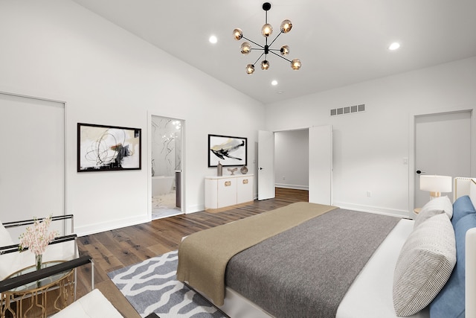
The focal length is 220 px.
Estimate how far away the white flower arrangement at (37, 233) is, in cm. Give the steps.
Edge pixels: (47, 216), (22, 250)
Actual span ~ 28.8 cm
Apparent span = sqrt((47 - 22)**2 + (250 - 216)**2) = 42 px
Distance = focal length * actual span / apparent span = 220 * 28.8 / 42 = 150.9 cm
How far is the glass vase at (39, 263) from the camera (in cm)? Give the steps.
Edge pixels: (38, 254), (38, 270)
Actual span ~ 10.8 cm
Apparent span = 270 - 254 = 16 px
Distance = focal length * actual span / apparent span = 220 * 10.8 / 16 = 148.5 cm
